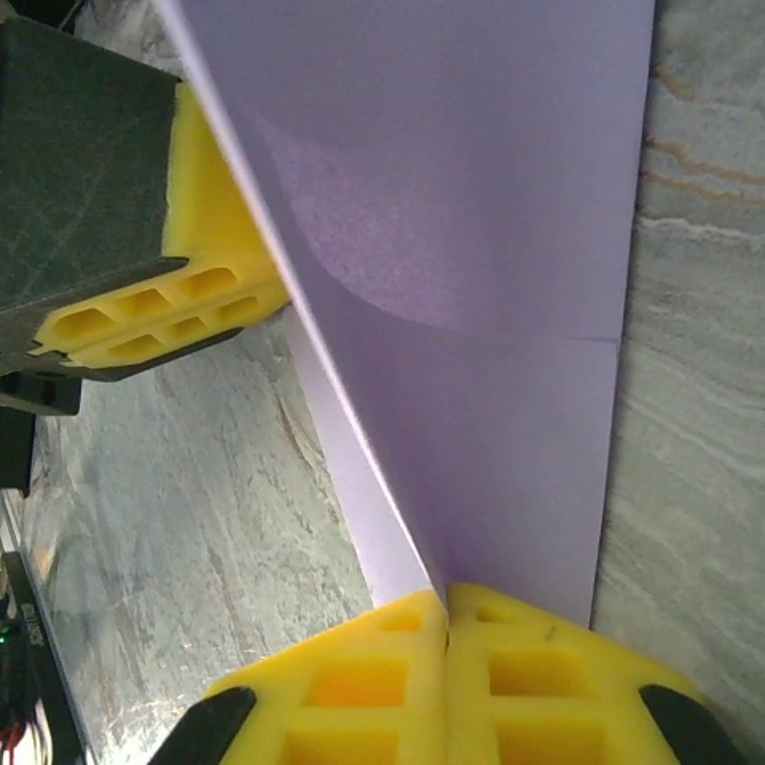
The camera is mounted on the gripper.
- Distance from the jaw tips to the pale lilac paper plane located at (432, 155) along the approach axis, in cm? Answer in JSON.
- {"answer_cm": 3.2}
